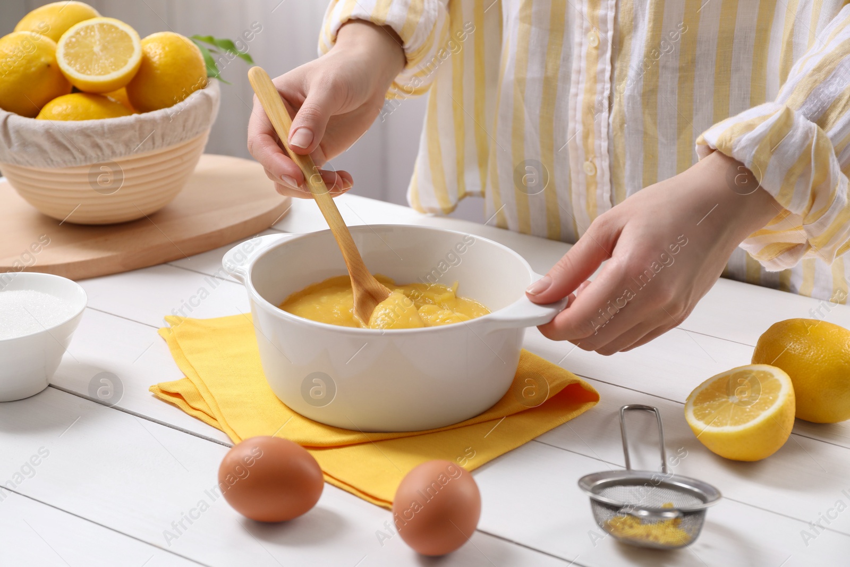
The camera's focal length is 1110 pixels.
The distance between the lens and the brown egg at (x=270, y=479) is 60.2 centimeters.
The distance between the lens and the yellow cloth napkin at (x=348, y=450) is 67.1 centimeters.
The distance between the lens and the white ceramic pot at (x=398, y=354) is 64.7 centimeters.
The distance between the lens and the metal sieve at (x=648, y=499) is 60.2 centimeters.
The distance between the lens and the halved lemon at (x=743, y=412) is 66.3 centimeters.
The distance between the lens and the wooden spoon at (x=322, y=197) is 76.4 centimeters.
